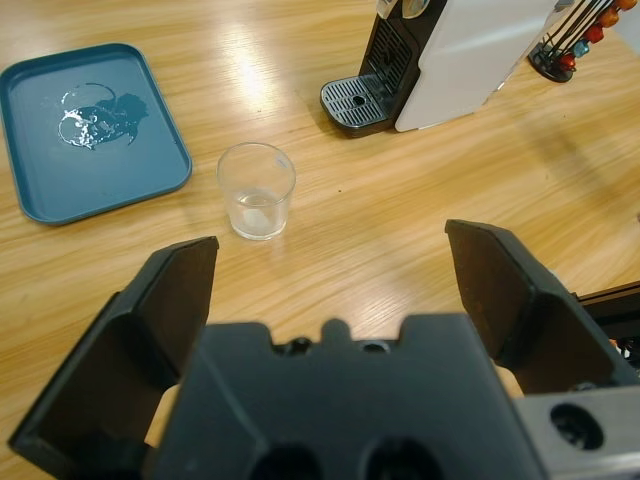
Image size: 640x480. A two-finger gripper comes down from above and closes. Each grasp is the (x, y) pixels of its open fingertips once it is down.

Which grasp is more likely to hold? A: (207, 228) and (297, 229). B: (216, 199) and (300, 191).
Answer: B

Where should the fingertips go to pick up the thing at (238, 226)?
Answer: [[218, 203], [296, 204]]

